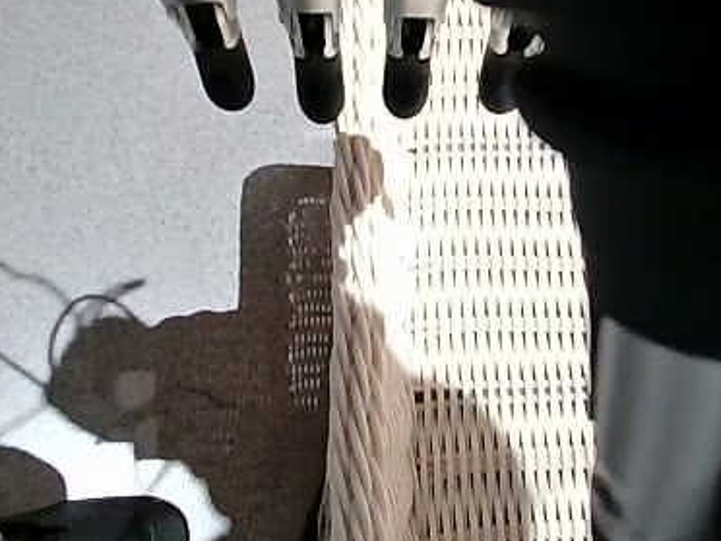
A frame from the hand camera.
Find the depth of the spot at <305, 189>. about 61.0 cm
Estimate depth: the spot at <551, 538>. about 23.1 cm
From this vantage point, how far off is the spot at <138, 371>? about 50.4 cm
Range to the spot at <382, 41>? about 22.7 cm
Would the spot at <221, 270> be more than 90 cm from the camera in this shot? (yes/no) no
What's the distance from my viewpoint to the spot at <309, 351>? about 55.6 cm
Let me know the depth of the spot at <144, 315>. about 51.8 cm
